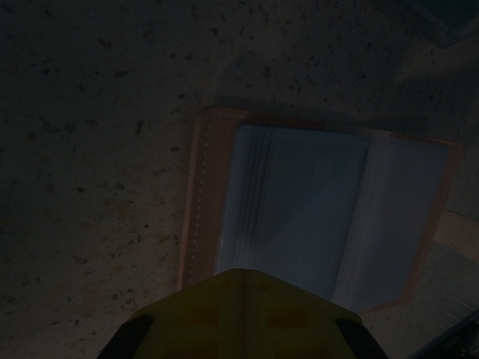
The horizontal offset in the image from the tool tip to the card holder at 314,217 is 2.8 cm to the right.
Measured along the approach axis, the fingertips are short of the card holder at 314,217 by 2.9 cm.
